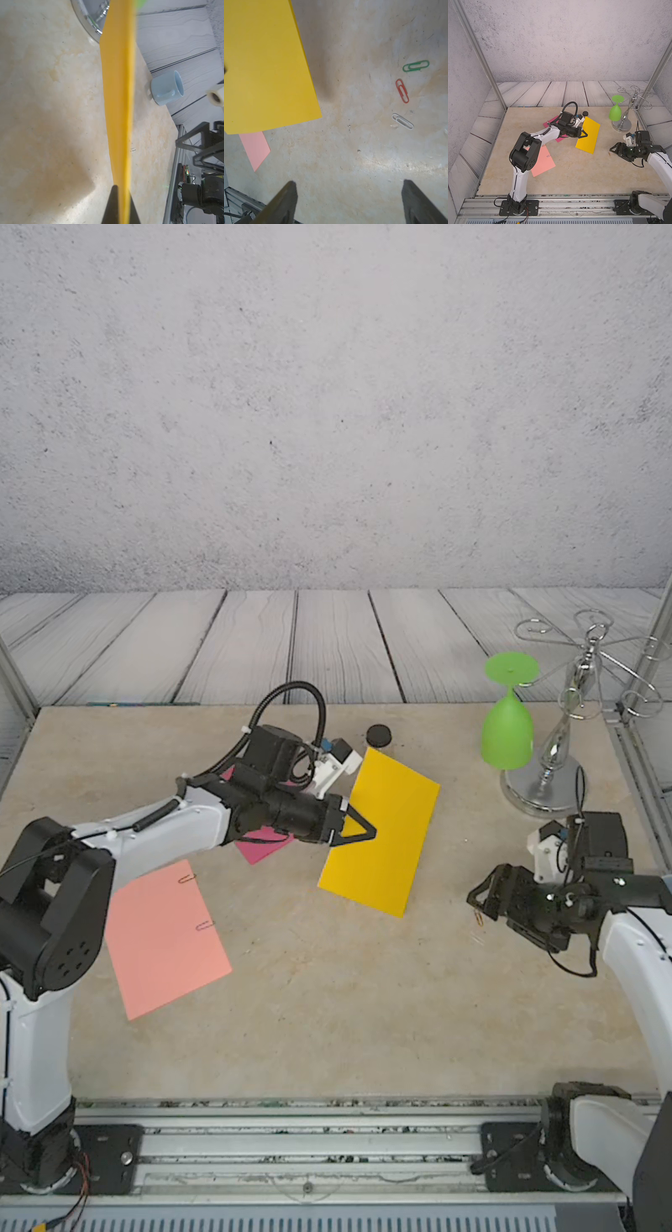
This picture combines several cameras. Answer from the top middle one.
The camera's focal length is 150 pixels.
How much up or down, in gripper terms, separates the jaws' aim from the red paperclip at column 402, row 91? up by 1.5 cm
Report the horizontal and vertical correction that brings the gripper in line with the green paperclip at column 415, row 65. right by 7.1 cm, then up by 4.3 cm
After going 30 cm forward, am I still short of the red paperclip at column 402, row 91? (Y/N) N
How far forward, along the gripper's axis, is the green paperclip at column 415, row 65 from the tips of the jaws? 10.2 cm
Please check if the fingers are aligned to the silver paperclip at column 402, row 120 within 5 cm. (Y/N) N
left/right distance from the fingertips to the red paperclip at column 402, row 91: right by 6.0 cm
